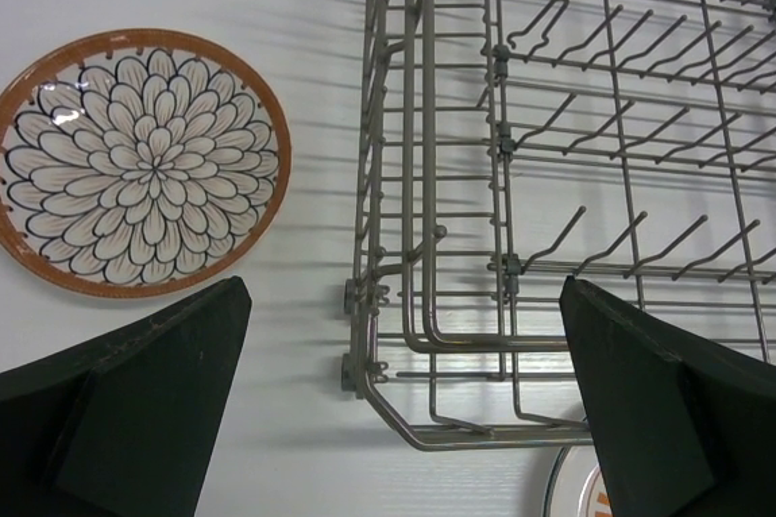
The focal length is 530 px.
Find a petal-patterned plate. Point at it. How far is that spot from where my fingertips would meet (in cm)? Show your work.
Where the fingertips would meet: at (402, 289), depth ≈ 14.9 cm
Petal-patterned plate: at (141, 141), depth ≈ 39.8 cm
Ahead = object depth − fingertip depth = 39.8 − 14.9 = 24.9 cm
Right of the fingertips ≈ -21.0 cm
Down from the fingertips ≈ -8.1 cm
Total distance = √(ahead² + right² + down²) = √(24.9² + (-21.0)² + (-8.1)²) = 33.6 cm
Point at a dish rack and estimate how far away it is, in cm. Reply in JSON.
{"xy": [602, 101], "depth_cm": 49.0}
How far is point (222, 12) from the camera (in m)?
0.448
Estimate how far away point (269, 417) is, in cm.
36.6
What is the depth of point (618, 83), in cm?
49.6
